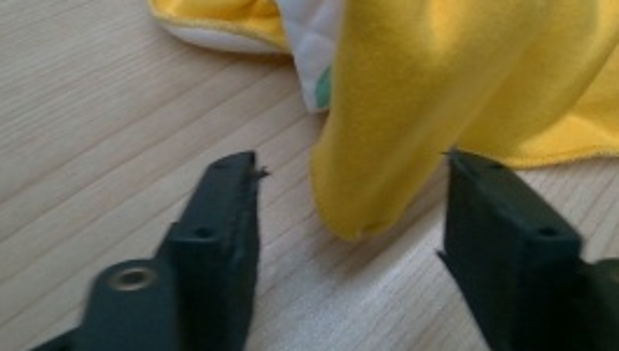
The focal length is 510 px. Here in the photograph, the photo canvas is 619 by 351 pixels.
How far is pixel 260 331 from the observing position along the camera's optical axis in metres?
0.12

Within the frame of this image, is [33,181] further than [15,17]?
No

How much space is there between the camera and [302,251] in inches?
5.17

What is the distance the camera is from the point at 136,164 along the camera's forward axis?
142mm

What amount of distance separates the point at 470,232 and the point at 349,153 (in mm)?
30

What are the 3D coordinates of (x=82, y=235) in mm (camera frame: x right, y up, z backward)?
(-59, -16, -132)

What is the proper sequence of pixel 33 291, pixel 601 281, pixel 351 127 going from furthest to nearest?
1. pixel 33 291
2. pixel 351 127
3. pixel 601 281

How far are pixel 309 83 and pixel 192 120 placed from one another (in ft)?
0.12

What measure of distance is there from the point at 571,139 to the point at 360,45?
3.28 inches

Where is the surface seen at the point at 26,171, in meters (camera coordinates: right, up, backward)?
(-0.079, 0.001, -0.140)

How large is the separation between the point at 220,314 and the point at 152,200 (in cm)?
7.2

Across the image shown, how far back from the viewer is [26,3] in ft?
0.56

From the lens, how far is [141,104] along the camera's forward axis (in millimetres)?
152

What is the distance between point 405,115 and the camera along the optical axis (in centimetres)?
10.2

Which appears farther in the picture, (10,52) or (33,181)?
(10,52)

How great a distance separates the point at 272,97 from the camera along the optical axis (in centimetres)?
15.5

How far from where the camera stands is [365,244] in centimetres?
13.2

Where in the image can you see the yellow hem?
[531,33]
